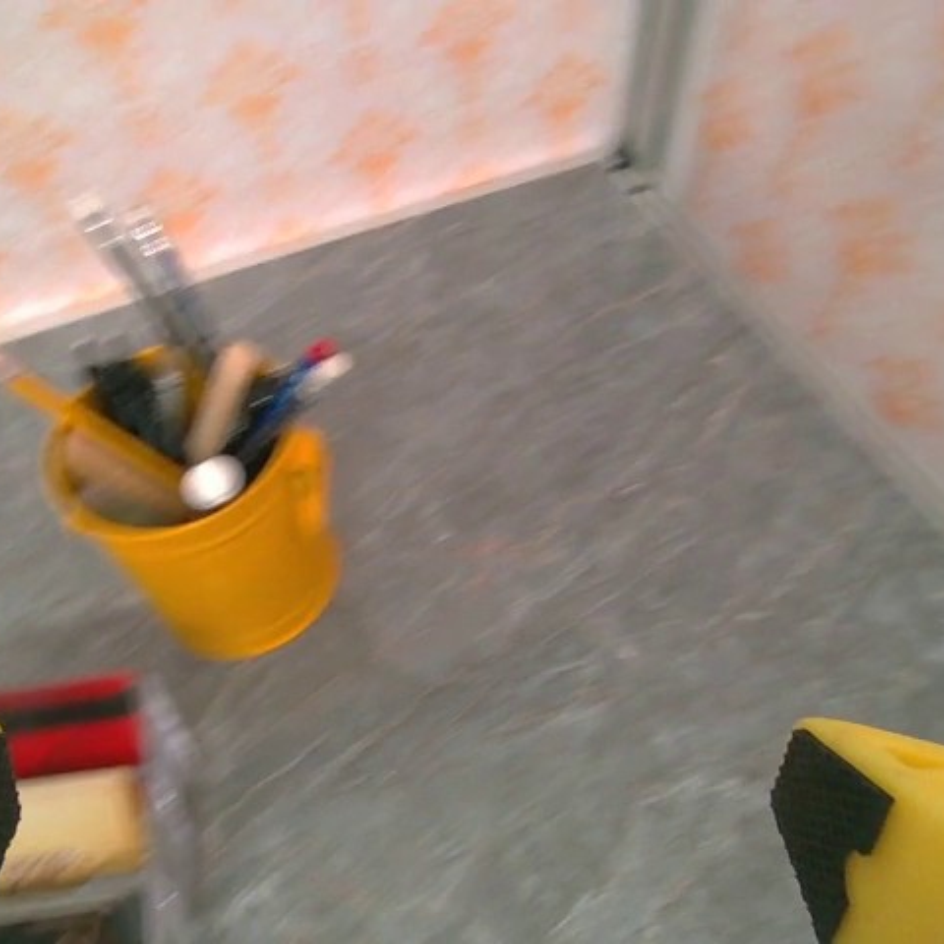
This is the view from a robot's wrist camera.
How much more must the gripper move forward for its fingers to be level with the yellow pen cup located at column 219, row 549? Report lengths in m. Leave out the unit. 0.171
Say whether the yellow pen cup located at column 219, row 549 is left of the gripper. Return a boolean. True
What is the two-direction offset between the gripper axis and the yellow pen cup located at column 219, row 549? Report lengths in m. 0.064 to the left, 0.079 down
